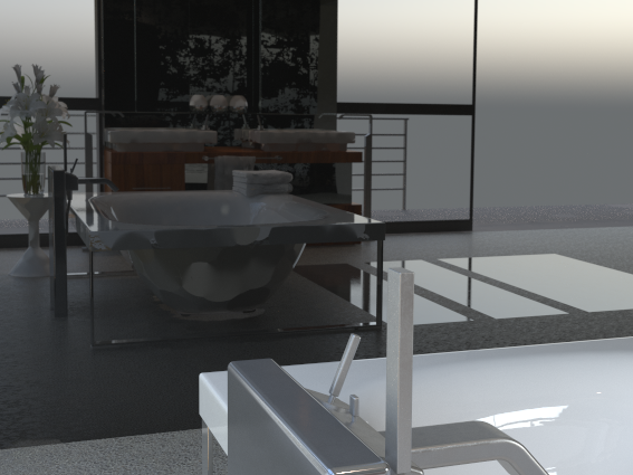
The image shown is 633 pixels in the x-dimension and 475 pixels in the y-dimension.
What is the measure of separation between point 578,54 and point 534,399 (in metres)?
1.83

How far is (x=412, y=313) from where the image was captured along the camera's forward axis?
907mm

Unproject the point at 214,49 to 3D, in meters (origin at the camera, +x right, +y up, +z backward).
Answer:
(-0.31, 0.58, -3.09)

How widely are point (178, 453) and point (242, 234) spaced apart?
0.70 meters

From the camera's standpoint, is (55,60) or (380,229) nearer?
(55,60)

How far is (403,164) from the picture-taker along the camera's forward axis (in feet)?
10.9

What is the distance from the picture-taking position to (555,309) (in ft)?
11.8

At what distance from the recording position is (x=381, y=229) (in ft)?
11.0

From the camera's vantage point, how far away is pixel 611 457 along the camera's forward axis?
6.69ft

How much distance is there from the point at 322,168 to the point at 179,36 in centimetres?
62

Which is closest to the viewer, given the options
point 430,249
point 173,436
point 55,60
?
point 55,60

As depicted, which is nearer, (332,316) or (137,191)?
(137,191)

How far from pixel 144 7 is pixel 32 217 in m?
0.71

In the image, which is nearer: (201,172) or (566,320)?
(201,172)

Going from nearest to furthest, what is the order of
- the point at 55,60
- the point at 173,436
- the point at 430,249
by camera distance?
the point at 55,60, the point at 173,436, the point at 430,249

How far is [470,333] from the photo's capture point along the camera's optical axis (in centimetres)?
349

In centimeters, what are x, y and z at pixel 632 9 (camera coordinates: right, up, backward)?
(115, 83, -353)

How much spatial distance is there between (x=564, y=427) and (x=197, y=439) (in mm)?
1427

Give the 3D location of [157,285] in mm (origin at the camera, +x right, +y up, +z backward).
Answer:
(-492, -149, -3134)

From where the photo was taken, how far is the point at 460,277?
345 centimetres

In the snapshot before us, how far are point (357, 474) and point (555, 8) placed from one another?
9.42 feet

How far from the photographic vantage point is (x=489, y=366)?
81.0 inches

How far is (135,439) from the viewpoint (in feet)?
10.3
